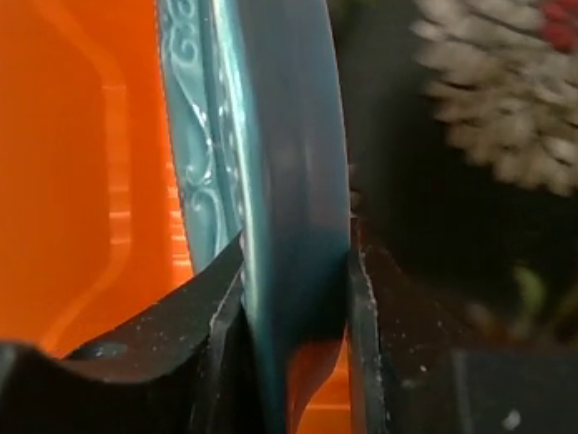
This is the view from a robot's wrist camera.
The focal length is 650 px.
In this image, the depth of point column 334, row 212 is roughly 117mm.
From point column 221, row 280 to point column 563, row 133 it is 165mm.
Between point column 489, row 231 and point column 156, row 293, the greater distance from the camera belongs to point column 156, row 293.
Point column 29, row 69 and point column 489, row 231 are 232mm apart.
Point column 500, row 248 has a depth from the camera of 236mm.
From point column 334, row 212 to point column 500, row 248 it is 139mm.
